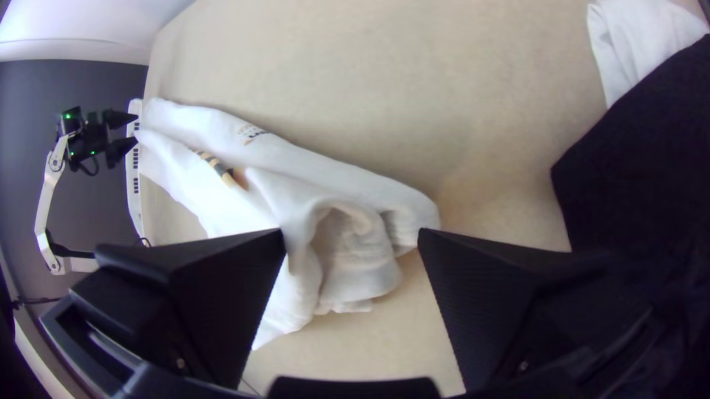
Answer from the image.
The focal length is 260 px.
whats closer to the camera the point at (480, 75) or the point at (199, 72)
the point at (480, 75)

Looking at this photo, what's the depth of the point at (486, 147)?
13.7 centimetres

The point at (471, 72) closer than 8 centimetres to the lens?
no

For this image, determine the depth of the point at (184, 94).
35.3 centimetres

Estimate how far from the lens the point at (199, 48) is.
32.5 centimetres

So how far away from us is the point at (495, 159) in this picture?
13.4 centimetres

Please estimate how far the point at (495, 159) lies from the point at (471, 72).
5.5 centimetres

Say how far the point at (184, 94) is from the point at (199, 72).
6.6 centimetres

